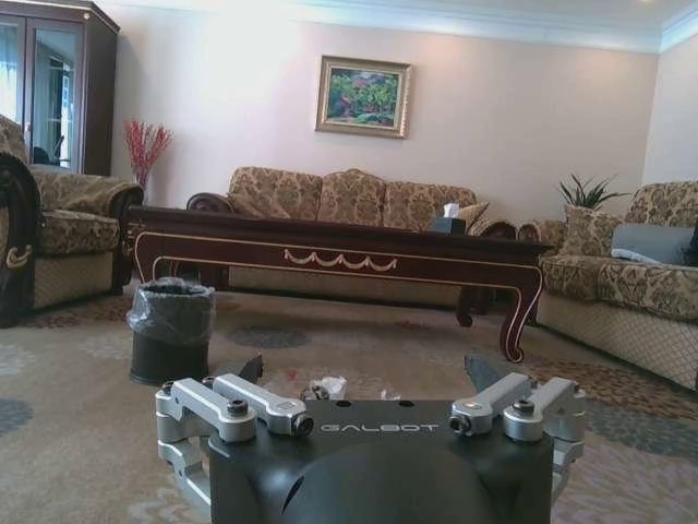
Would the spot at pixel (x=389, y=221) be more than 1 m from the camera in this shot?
yep
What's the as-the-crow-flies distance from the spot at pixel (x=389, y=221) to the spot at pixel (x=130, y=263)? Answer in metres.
It comes to 1.91 m.
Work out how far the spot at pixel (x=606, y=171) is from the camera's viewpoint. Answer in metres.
Depth: 3.82 m.
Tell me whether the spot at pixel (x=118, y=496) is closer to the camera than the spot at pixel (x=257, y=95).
yep
